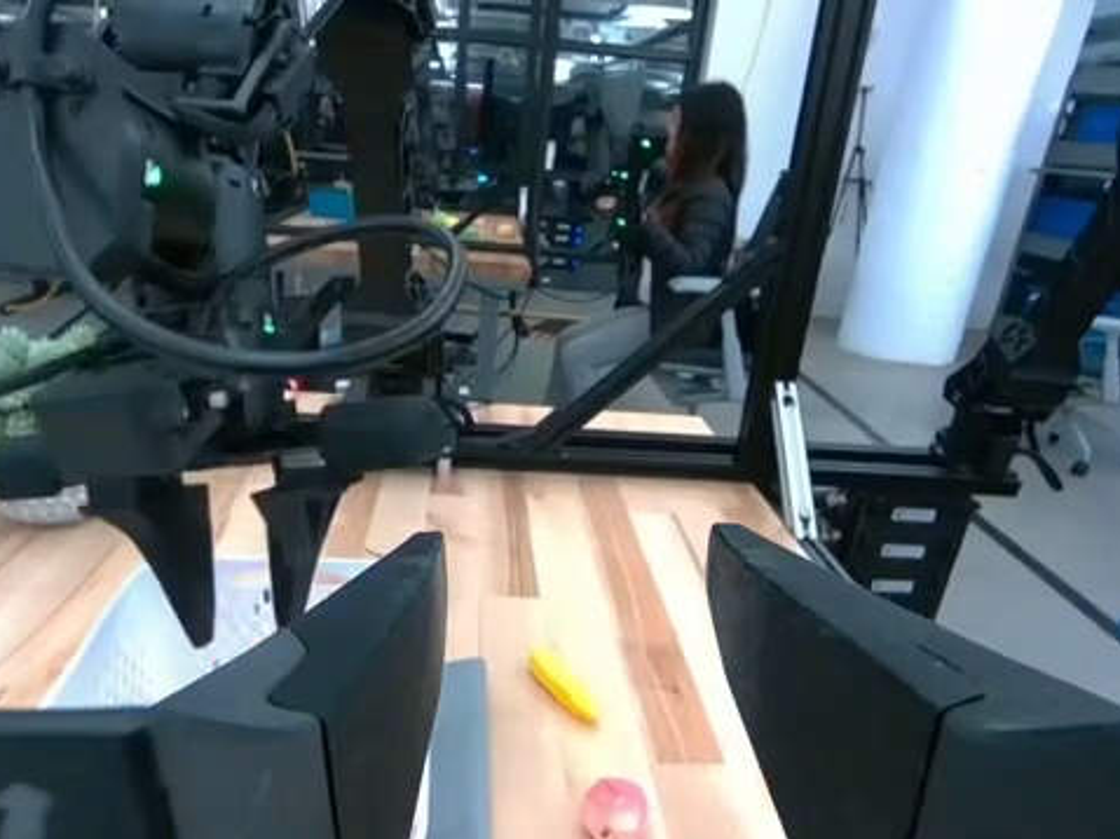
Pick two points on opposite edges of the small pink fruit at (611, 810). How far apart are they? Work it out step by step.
Actual size ~ 2.9 cm
Edges: (582, 810), (645, 810)
Size in pixels = 645 - 582 = 63 px
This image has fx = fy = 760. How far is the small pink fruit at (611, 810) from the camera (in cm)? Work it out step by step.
Depth = focal length * actual size / size in pixels = 760 * 2.9 / 63 = 35.0 cm
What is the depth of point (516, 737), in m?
0.415
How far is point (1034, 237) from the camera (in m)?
4.640
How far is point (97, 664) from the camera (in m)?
0.333
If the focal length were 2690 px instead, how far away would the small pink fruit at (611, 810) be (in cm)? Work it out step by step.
Depth = focal length * actual size / size in pixels = 2690 * 2.9 / 63 = 123.8 cm
